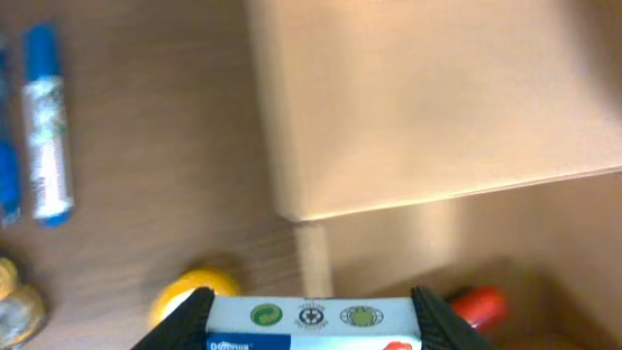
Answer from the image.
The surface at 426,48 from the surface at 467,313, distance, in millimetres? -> about 182 mm
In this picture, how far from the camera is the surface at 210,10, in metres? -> about 0.273 m
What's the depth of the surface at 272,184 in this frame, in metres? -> about 0.275 m
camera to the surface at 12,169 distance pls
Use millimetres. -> about 260 mm
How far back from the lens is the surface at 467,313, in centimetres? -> about 25.3 cm
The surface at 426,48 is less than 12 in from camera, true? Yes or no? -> yes
